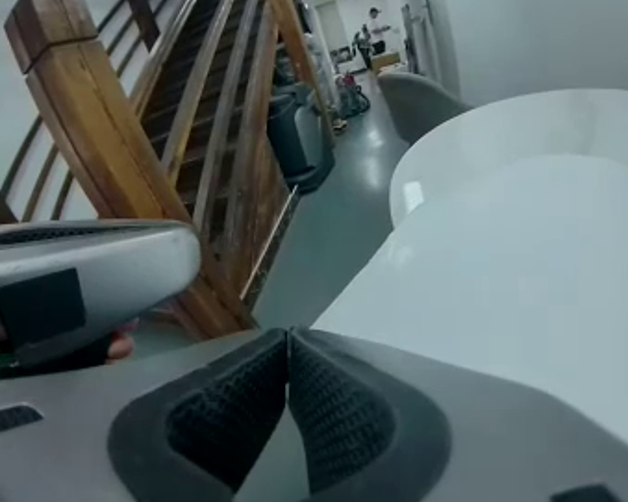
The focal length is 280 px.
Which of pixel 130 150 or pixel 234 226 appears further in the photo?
pixel 234 226

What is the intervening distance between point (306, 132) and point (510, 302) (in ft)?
6.825

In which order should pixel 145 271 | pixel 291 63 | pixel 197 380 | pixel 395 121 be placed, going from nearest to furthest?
pixel 197 380 → pixel 145 271 → pixel 395 121 → pixel 291 63

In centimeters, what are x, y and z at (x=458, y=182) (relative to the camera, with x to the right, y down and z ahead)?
(15.3, -6.7, 27.5)

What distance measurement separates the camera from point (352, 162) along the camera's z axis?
244.6 cm

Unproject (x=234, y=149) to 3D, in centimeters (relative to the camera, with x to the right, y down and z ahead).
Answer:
(-44.3, -56.1, 145.0)

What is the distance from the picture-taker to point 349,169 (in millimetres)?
2362

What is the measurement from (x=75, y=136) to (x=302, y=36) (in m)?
2.404

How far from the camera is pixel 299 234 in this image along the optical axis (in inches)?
73.65

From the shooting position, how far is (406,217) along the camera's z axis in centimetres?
26.2

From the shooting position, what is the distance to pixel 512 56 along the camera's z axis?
1.018 metres

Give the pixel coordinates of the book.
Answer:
(615,267)

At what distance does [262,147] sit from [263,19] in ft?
4.016

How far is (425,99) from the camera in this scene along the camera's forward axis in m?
0.740

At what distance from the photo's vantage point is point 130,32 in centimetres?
189.0

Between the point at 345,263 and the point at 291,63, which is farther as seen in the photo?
the point at 291,63

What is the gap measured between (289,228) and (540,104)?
169.2 centimetres

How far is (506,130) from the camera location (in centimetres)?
31.8
